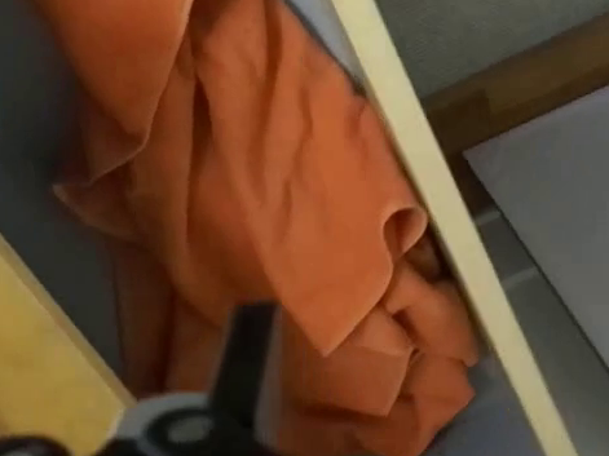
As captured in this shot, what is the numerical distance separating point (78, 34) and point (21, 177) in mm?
124

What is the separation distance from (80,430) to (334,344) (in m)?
0.244

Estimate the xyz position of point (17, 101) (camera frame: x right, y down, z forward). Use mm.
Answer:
(-222, -98, 749)

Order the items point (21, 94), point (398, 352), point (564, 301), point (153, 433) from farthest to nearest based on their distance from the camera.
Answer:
point (564, 301), point (398, 352), point (21, 94), point (153, 433)

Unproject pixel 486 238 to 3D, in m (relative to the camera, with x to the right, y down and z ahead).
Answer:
(0.263, 0.015, 1.355)

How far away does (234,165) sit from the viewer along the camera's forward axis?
2.513ft

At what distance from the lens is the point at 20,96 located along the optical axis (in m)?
0.749

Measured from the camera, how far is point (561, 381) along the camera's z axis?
1119 millimetres

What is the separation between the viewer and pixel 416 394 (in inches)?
34.67

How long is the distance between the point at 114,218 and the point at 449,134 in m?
0.801

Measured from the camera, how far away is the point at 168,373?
0.916m

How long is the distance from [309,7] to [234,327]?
65.9 centimetres

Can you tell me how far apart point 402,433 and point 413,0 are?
2.364 feet

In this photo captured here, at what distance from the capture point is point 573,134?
1433mm

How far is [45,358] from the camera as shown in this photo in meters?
0.623

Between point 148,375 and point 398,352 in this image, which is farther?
point 148,375

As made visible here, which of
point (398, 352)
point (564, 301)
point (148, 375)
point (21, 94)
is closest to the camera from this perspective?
point (21, 94)

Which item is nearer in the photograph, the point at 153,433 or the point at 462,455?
the point at 153,433

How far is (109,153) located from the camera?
73.9 cm

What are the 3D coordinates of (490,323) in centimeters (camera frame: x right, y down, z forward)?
(14.1, 7.3, 71.2)

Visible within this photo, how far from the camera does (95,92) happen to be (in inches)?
28.15

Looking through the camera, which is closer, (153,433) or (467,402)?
(153,433)

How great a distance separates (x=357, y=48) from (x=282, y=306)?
0.284m
